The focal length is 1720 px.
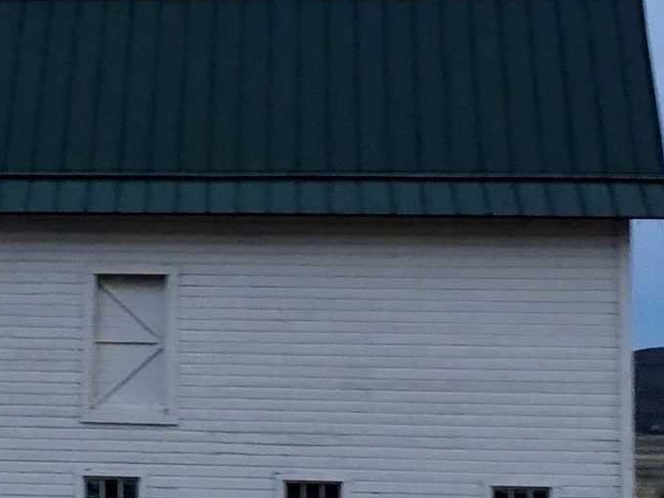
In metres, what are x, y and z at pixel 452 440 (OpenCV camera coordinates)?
(1.44, 2.31, 21.09)

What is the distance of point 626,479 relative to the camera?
21010 mm

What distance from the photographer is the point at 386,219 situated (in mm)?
21349

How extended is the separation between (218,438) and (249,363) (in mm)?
992

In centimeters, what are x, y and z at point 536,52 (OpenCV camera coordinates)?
(260, -253, 2257)

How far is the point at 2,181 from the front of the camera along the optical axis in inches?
835

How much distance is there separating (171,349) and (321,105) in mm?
3640

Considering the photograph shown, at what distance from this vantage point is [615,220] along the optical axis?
2136 cm

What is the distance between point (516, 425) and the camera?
69.2 ft

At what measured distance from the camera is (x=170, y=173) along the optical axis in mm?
21354

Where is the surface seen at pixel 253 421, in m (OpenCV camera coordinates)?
(-0.97, 2.11, 21.05)

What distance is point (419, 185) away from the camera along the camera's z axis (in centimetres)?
2124

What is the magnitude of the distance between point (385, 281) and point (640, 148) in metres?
3.51

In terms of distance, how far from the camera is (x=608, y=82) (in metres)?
22.3

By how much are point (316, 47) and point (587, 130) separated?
11.9 feet

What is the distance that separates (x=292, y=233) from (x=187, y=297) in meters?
1.52

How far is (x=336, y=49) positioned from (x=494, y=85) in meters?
2.07

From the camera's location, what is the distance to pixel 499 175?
21366 millimetres
